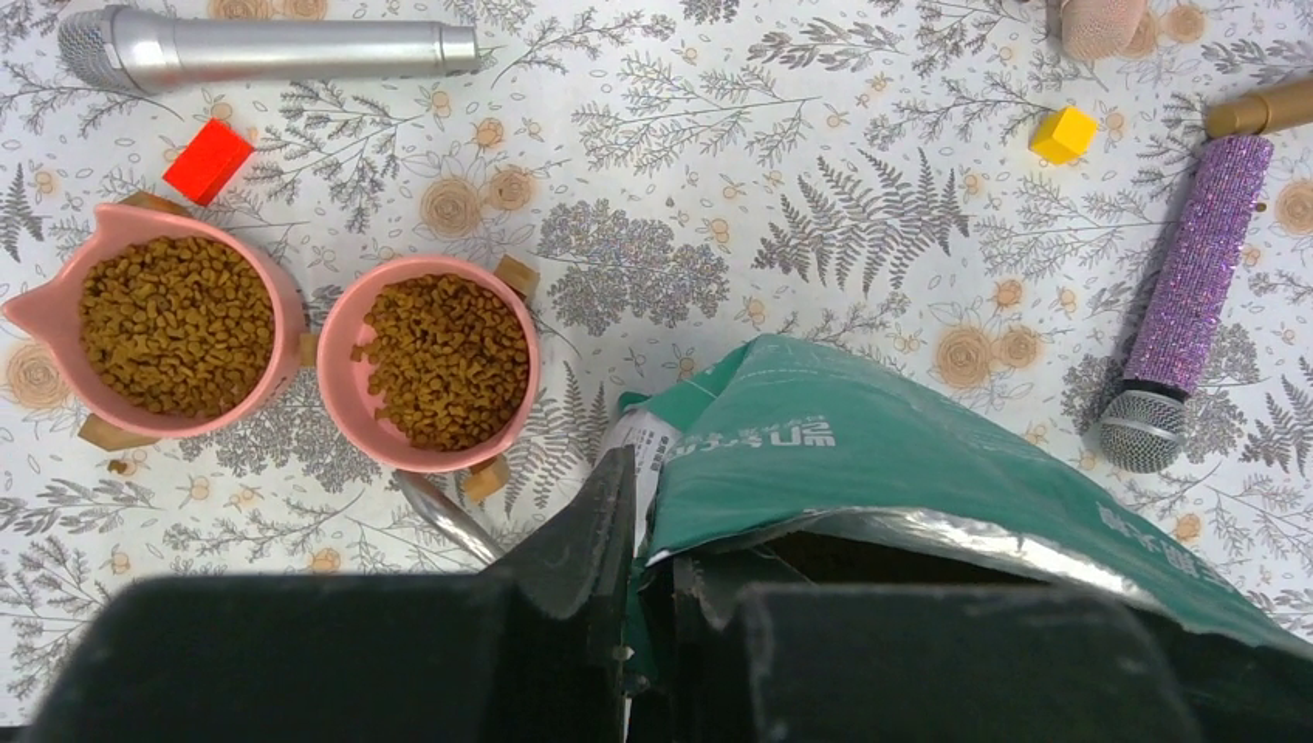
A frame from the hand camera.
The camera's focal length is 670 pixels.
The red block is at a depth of 0.414m.
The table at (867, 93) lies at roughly 0.459m from the camera.
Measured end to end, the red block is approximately 0.051m.
